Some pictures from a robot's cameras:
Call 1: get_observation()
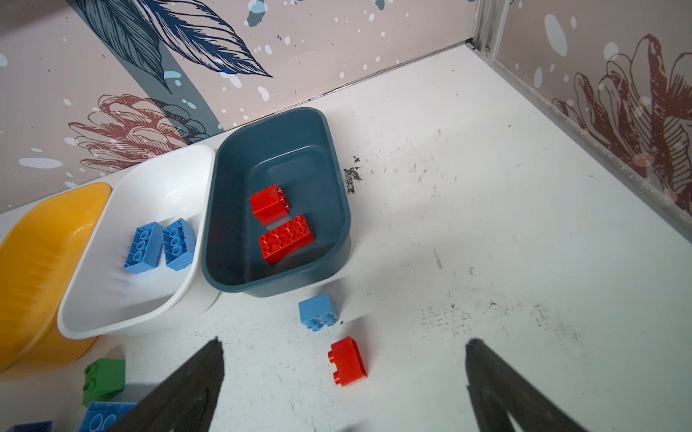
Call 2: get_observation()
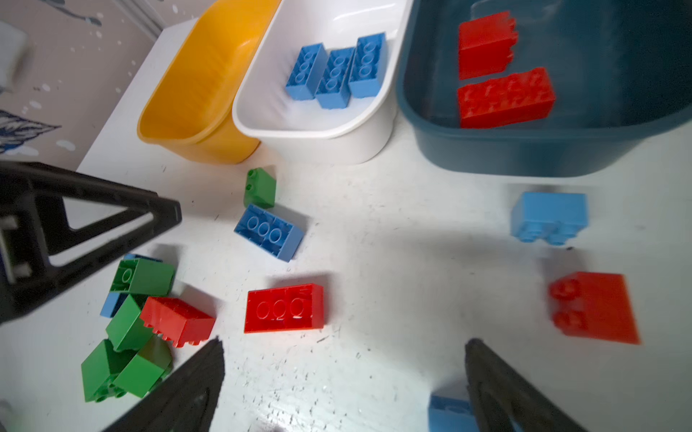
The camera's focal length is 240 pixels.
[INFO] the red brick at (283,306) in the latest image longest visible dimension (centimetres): 7
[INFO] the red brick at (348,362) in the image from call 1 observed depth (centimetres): 21
